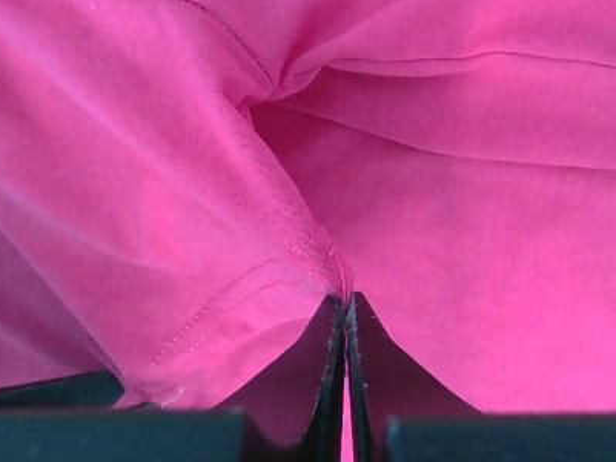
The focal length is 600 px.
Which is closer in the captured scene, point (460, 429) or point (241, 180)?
point (460, 429)

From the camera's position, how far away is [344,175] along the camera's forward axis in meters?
0.20

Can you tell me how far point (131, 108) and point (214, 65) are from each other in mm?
31

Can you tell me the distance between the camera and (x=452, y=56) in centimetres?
17.9

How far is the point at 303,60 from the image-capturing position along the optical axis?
0.19m

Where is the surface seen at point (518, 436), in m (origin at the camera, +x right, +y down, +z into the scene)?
(0.012, 0.012, 0.033)

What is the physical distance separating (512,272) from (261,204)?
0.09 metres

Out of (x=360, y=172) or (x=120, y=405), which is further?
(x=120, y=405)

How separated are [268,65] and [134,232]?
0.07 metres

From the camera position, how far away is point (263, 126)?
0.21 m

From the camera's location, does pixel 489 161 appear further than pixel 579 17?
Yes

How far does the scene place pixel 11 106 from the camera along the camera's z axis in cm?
21.1

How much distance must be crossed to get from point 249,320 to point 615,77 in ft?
0.47

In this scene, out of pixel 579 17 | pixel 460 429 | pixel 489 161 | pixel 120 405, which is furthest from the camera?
pixel 120 405

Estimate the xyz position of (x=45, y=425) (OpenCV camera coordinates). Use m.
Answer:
(-0.015, 0.011, 0.035)

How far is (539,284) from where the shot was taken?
7.85 inches

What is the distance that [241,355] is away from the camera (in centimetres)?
22.5

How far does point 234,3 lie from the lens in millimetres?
182

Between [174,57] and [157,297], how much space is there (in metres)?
0.09

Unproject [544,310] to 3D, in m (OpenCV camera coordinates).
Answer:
(0.083, 0.028, 0.202)

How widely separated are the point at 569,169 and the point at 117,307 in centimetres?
16.7

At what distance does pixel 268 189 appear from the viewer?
0.19m

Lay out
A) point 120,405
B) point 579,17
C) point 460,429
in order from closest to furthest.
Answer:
point 460,429 → point 579,17 → point 120,405
